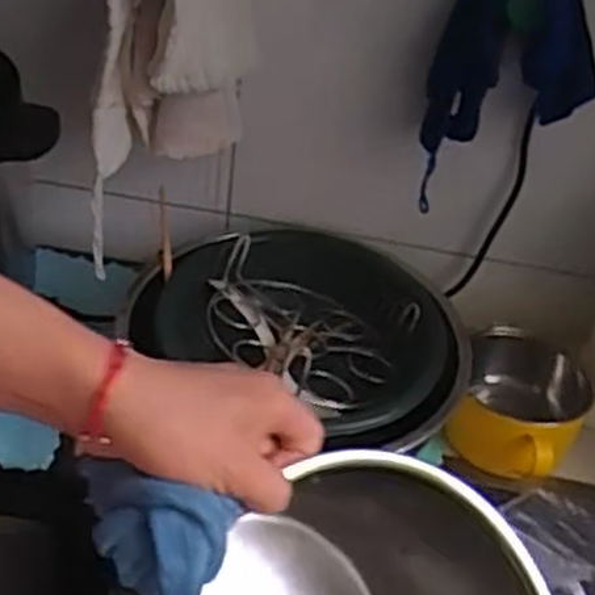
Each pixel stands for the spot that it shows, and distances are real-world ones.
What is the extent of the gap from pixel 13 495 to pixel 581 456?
0.490 m

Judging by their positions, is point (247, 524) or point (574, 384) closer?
point (247, 524)

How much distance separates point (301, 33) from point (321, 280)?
224mm

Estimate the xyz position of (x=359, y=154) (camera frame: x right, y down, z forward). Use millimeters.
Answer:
(56, -131, 855)

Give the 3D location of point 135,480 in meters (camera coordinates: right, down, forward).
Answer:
(-0.067, 0.076, 0.395)

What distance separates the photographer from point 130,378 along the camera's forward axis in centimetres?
38.8

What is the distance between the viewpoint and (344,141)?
84.9 centimetres

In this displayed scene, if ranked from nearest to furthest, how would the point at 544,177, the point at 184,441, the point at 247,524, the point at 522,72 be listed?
the point at 184,441, the point at 247,524, the point at 522,72, the point at 544,177

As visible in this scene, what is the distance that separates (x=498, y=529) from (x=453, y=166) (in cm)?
42.4

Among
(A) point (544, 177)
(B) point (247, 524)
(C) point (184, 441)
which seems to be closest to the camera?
(C) point (184, 441)

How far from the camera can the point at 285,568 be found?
0.582m

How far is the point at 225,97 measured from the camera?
0.752 m

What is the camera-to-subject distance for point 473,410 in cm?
79.5

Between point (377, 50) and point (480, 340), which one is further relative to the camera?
point (480, 340)

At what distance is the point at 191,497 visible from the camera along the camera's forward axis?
0.390 metres

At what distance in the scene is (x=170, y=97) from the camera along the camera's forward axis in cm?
74.8

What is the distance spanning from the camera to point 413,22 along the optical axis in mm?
768

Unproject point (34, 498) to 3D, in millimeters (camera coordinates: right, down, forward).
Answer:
(-209, 160, 751)

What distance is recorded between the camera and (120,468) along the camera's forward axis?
1.335 feet

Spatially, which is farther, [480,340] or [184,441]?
[480,340]

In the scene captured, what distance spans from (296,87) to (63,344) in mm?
496

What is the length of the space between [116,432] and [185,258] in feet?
1.582

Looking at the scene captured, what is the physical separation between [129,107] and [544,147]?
1.155 feet
